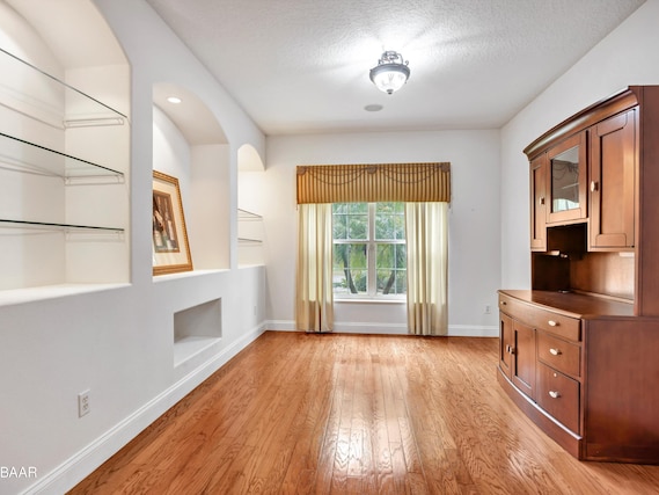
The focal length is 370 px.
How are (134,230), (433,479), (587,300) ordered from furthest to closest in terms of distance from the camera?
(587,300)
(134,230)
(433,479)

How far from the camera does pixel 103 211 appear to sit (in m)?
2.23

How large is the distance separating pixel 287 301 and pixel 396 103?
9.63 feet

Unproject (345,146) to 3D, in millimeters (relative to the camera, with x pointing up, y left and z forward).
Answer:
(1397, -219, 5124)

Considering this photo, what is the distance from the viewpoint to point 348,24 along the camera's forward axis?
265cm

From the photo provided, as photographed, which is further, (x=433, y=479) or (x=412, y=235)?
(x=412, y=235)

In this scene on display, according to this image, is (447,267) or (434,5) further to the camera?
(447,267)

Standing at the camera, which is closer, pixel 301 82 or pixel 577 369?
pixel 577 369

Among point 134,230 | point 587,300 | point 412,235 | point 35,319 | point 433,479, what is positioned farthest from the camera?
point 412,235

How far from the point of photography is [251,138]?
4.55 metres

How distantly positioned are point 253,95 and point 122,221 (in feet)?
7.26

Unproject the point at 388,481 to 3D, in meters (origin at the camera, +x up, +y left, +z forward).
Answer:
(-1.18, -0.30, 1.87)

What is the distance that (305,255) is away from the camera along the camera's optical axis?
510cm

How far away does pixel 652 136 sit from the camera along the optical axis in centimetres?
205

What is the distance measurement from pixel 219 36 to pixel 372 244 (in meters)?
3.23

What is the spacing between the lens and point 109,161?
2.25 metres

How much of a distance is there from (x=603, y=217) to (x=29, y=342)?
3128mm

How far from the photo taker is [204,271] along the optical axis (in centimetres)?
345

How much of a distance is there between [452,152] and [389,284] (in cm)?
198

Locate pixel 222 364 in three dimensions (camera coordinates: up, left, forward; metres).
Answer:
(-1.17, 1.07, 3.65)

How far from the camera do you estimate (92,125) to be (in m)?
2.22

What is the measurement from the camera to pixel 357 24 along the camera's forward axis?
2646 millimetres

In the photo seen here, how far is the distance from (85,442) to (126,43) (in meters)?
2.26
